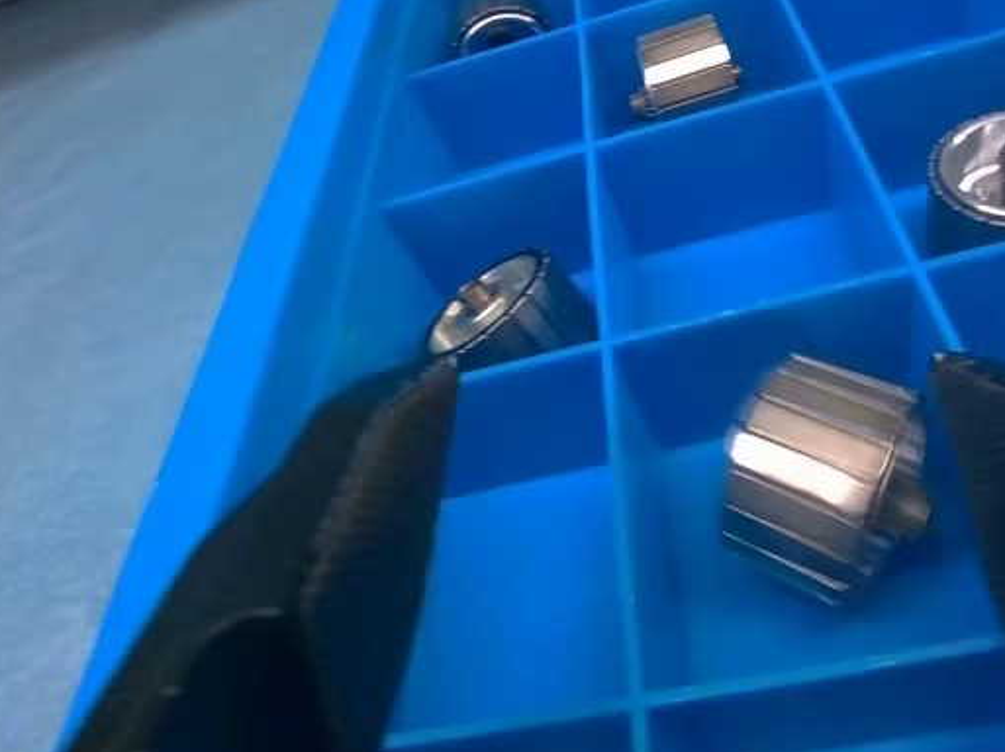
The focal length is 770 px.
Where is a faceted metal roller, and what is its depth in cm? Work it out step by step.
Position in the image: (823, 447)
Opposite edges: (778, 577), (876, 381)
Span in pixels = √((876 - 778)² + (577 - 381)²) = 219 px
Real span ≈ 3.4 cm
Depth = focal length × real span / span in pixels = 770 × 3.4 / 219 = 12.0 cm
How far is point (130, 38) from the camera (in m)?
0.44
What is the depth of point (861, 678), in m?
0.09
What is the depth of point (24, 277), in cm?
30.0
